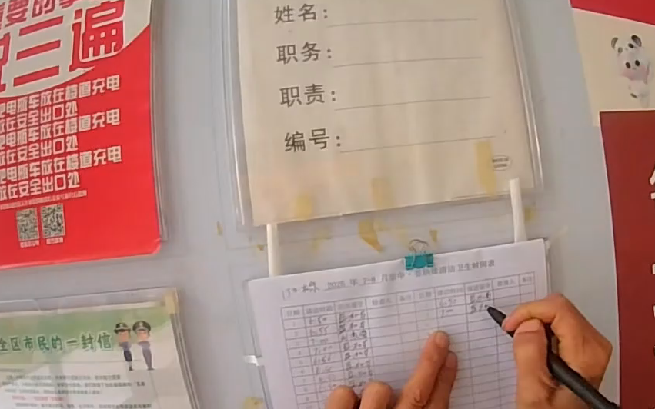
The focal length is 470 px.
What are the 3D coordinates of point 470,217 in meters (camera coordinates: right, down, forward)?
(0.101, 0.009, 0.325)

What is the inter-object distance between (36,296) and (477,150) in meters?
0.353

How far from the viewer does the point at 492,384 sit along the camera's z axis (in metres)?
0.316

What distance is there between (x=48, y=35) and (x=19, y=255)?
171mm

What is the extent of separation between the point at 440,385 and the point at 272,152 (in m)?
0.196

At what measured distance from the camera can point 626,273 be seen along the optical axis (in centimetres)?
32.5

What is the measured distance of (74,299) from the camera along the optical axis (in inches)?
12.39

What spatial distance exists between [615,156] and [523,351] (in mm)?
185

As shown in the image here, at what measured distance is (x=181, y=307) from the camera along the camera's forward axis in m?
0.322

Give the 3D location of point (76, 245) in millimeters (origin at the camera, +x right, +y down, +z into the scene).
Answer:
(-189, 29, 316)

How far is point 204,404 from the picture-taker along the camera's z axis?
12.61 inches

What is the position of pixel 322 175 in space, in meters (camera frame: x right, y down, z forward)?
(-0.003, -0.020, 0.320)

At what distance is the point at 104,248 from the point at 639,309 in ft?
1.391

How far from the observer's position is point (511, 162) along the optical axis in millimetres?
322

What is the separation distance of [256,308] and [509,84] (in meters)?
0.242

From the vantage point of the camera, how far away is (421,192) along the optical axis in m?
0.321

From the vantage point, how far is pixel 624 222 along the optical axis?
0.326 m

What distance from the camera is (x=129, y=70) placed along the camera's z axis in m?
0.317
